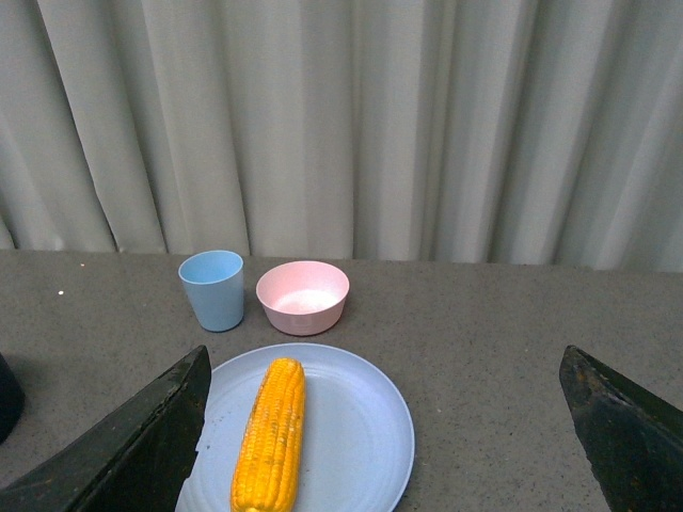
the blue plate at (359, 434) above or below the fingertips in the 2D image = below
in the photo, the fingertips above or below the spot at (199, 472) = above
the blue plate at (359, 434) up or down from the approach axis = down
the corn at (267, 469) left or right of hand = left
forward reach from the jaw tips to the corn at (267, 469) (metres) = 0.12
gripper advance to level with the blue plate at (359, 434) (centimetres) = 19
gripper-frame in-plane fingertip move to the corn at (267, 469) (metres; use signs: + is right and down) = [-0.06, 0.23]
